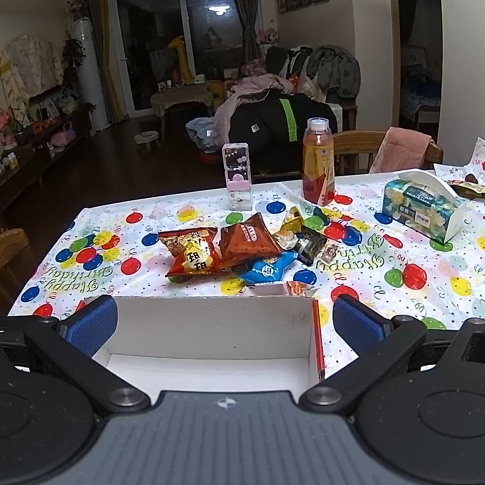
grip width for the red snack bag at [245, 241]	8.6 centimetres
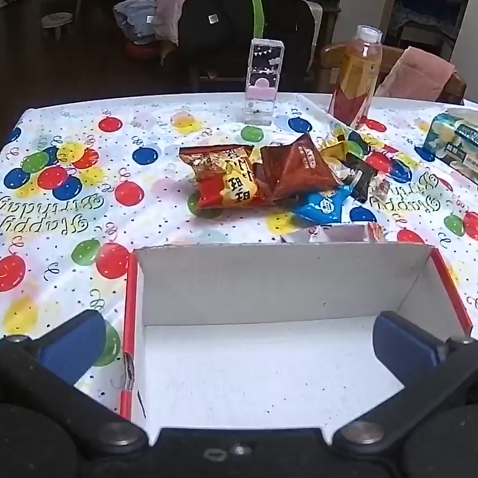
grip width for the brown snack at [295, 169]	8.7 centimetres
